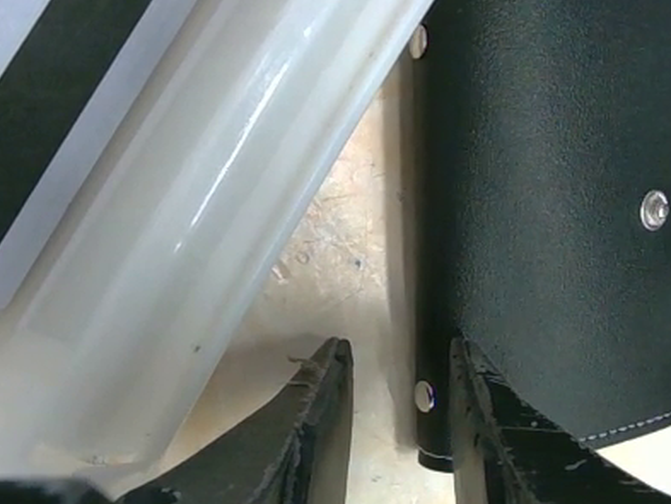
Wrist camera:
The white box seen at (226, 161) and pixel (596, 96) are eighty-six millimetres apart.
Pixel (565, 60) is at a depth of one hundred forty-three millimetres.
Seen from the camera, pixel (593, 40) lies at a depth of one hundred forty-four millimetres.
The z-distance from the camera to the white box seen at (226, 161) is ninety-six millimetres.
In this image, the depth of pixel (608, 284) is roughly one hundred fifty-three millimetres.
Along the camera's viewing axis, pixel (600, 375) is one hundred fifty-six millimetres out.
